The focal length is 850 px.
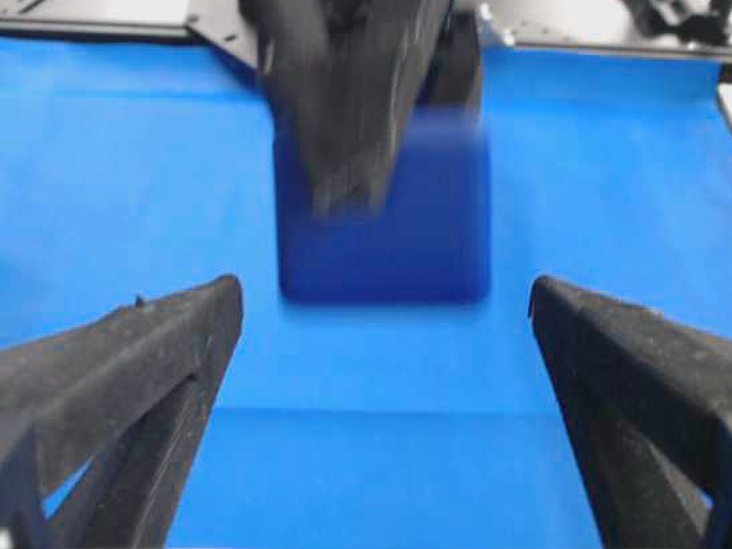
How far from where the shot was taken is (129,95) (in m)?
0.614

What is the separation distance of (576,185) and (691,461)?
0.506 meters

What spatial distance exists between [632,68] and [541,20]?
112 millimetres

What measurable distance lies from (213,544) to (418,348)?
15.5 cm

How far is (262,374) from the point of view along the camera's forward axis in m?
0.460

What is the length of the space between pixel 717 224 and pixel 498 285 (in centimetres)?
16.7

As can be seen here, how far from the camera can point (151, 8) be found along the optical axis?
0.700m

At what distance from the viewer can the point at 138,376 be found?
11.6cm

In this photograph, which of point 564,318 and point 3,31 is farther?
point 3,31

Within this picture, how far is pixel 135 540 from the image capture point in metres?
0.123

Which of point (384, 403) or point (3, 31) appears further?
point (3, 31)

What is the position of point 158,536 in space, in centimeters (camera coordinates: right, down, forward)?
(-3.1, 3.9, 12.9)

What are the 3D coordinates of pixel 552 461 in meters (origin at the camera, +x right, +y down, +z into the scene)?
(0.095, 0.095, 0.435)

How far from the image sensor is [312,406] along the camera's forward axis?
448 millimetres

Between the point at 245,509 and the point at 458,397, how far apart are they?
0.127 meters

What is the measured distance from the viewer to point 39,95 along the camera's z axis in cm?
60.7

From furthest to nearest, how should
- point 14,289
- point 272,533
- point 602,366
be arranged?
point 14,289 > point 272,533 > point 602,366

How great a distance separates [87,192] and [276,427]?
0.216 metres

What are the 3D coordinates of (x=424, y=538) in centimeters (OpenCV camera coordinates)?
(2.8, 12.5, 40.3)

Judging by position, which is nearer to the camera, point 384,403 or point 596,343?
point 596,343

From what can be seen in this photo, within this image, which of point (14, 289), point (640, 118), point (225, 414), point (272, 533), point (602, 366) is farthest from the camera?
point (640, 118)

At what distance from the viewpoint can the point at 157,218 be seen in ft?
1.750

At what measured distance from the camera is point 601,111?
643mm
